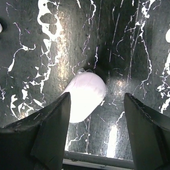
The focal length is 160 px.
[request] How far left or right of the fingertips is the charging case at x=85, y=94? Measure in inches.
[reply] 0.5 inches left.
[request] Distance the end effector must still advance to draw even with the charging case at x=85, y=94? Measure in inches.
[reply] 0.3 inches.
